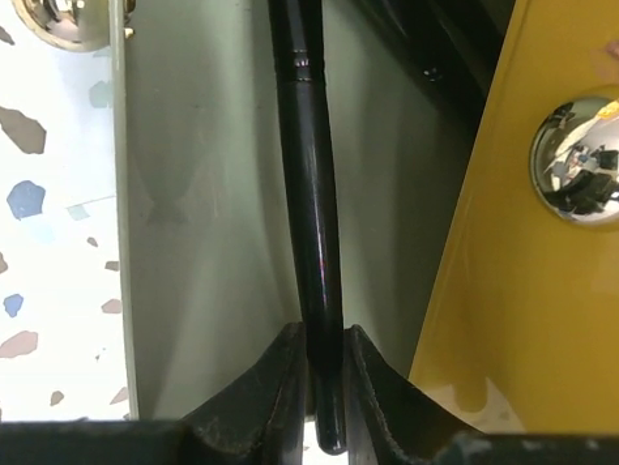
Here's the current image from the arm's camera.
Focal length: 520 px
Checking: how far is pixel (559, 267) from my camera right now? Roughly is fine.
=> Roughly 4 inches from the viewpoint.
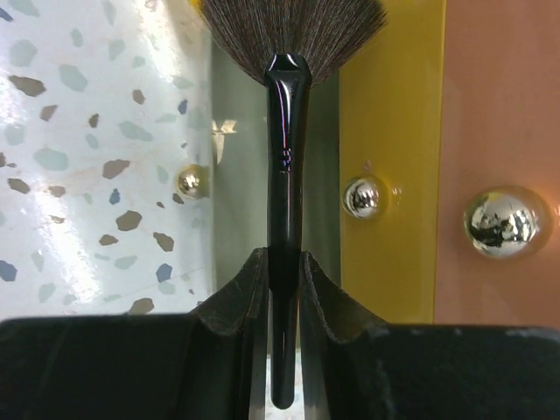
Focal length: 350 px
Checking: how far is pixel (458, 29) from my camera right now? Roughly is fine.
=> Roughly 5 inches from the viewpoint.
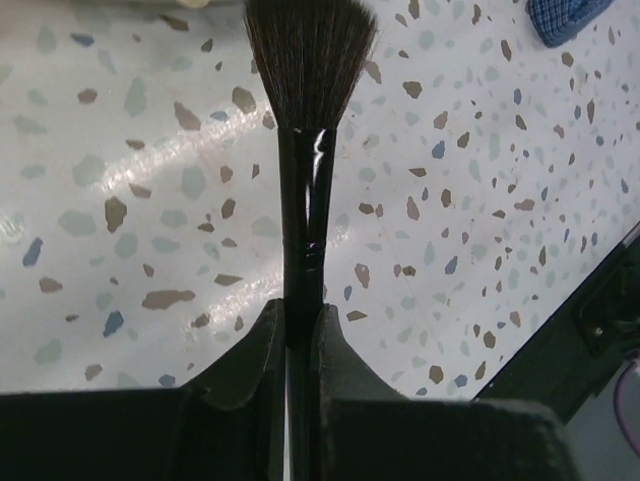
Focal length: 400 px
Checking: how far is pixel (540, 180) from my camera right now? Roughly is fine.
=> Roughly 16 inches from the viewpoint.
